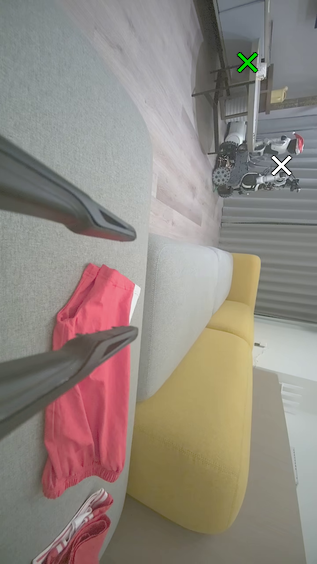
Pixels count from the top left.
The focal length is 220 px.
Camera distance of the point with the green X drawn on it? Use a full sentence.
Seen from the camera, the point with the green X drawn on it lies at a depth of 176 cm.
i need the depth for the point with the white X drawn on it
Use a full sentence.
From the look of it, the point with the white X drawn on it is 303 cm from the camera.
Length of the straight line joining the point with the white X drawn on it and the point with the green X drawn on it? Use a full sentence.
The point with the white X drawn on it and the point with the green X drawn on it sit about 167 cm from each other.
